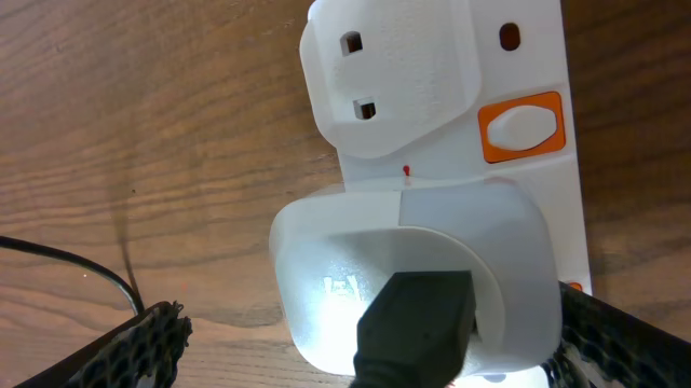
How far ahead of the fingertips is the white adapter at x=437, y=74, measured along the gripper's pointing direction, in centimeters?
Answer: 2.4
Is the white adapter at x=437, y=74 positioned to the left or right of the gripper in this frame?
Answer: right
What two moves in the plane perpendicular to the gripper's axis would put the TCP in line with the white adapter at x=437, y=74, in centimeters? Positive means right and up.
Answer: (2.5, 6.1)
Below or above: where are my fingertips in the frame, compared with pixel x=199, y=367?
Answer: above
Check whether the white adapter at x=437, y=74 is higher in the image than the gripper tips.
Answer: yes
